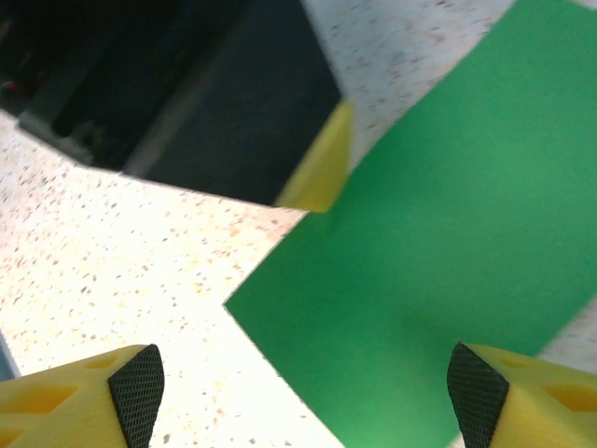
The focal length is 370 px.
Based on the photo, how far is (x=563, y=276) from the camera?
139mm

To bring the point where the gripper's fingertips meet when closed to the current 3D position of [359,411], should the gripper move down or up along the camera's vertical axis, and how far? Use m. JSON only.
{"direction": "down", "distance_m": 0.044}

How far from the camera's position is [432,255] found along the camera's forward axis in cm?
15.7

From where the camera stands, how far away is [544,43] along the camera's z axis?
155mm

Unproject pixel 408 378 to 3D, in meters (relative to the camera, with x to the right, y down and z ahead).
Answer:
(0.045, 0.063, 0.151)

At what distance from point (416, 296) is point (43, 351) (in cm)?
22.5

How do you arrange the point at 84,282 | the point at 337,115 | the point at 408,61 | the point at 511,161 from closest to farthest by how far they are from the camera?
the point at 337,115
the point at 511,161
the point at 408,61
the point at 84,282

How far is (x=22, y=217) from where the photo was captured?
25.1 centimetres

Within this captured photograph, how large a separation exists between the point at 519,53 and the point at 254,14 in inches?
5.35

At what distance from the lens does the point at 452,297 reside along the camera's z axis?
0.496 ft

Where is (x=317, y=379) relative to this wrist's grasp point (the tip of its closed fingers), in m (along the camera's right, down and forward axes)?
(0.007, 0.034, 0.071)

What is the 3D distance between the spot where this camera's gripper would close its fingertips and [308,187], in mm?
47

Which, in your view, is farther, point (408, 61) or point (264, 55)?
point (408, 61)

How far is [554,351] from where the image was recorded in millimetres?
136

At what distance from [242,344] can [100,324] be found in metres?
0.10

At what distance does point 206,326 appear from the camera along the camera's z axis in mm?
189

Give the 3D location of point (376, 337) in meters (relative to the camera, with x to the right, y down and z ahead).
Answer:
(0.033, 0.048, 0.159)

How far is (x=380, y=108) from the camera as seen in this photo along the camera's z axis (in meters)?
0.18

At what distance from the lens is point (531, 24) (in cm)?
15.8

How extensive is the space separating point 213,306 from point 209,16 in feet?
0.47

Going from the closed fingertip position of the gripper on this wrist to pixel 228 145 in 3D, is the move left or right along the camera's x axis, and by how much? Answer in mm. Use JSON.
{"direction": "left", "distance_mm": 18}

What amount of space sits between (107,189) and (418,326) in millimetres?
197

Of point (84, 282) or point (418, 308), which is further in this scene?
point (84, 282)

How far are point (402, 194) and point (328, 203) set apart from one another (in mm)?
56

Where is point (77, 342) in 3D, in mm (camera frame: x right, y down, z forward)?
(-133, 68, 217)

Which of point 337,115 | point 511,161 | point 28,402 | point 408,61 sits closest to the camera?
point 28,402
